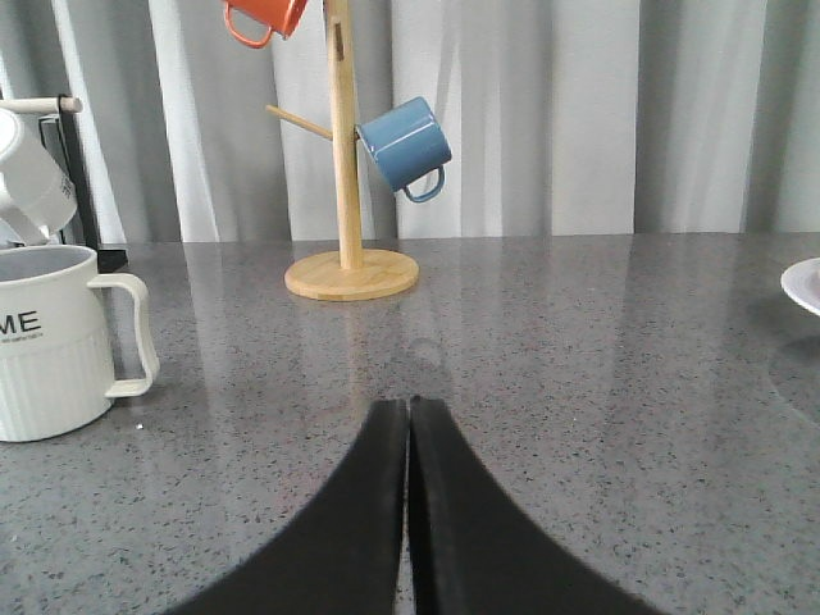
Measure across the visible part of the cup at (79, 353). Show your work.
Physical size: about 11.1 cm
Edges: (79, 246), (79, 427)
Apparent size = 427 - 246 = 181 px
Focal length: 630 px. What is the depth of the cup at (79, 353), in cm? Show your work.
Distance = focal length * physical size / apparent size = 630 * 11.1 / 181 = 38.6 cm
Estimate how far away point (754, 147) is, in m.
0.72
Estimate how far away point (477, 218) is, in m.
0.76
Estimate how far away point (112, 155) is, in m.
0.76
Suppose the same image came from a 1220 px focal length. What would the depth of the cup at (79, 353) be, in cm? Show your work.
Distance = focal length * physical size / apparent size = 1220 * 11.1 / 181 = 74.8 cm
